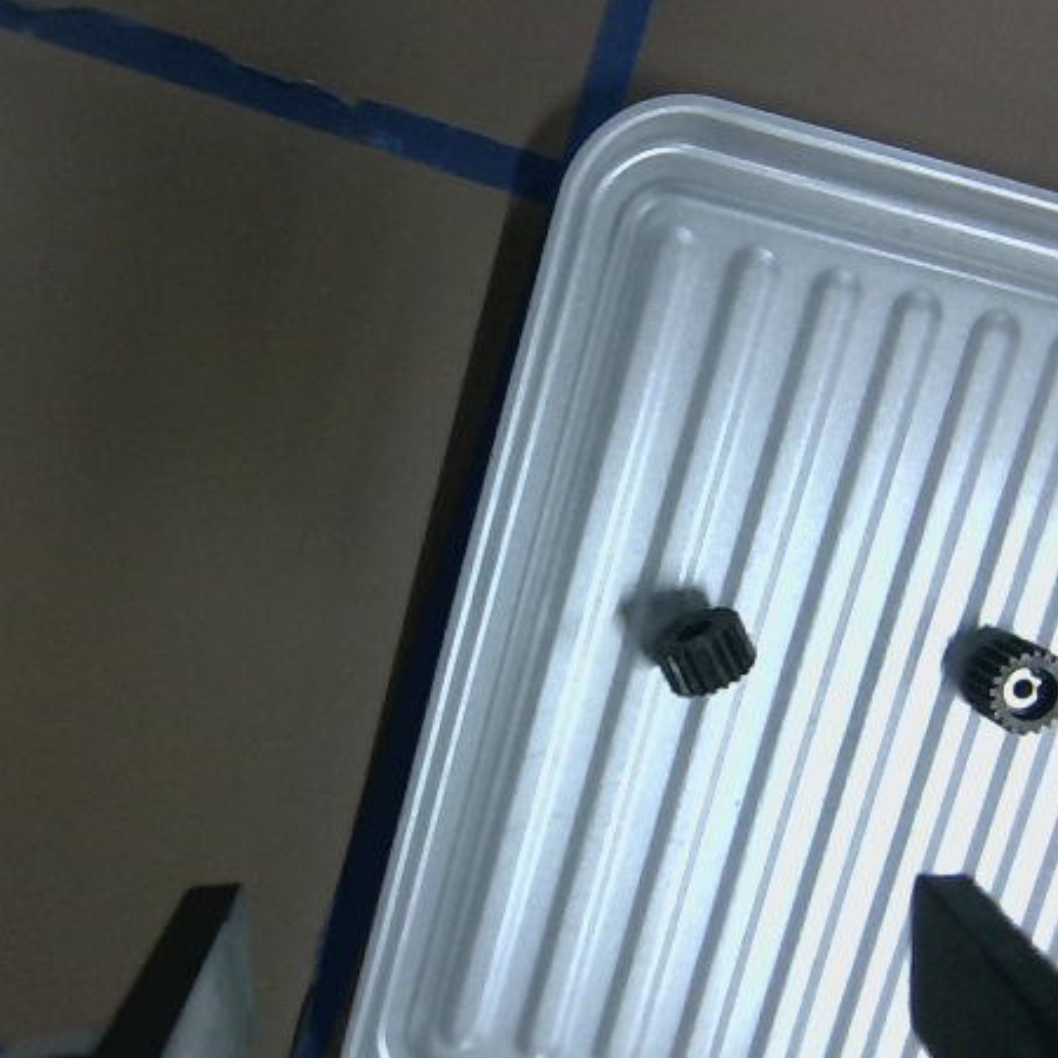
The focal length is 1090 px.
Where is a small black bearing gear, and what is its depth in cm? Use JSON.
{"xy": [1016, 682], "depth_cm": 25.9}
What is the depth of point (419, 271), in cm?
24.5
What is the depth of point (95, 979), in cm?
26.4
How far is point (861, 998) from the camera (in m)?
0.28
